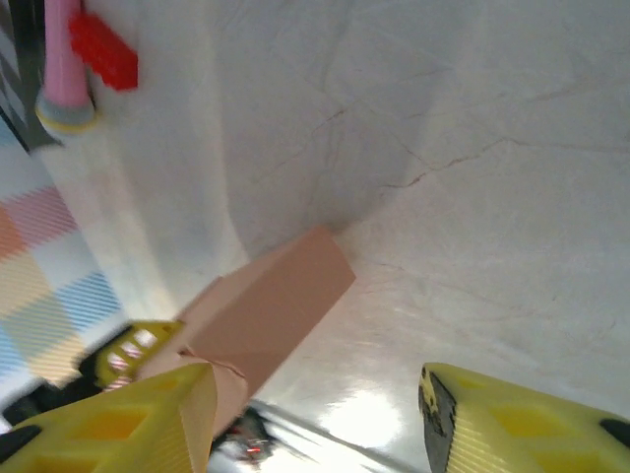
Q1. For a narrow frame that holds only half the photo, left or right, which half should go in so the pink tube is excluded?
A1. right

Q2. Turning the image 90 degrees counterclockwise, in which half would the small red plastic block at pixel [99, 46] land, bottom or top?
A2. bottom

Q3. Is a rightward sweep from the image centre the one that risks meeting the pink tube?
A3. no

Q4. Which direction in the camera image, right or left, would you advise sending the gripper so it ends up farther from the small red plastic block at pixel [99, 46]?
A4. right

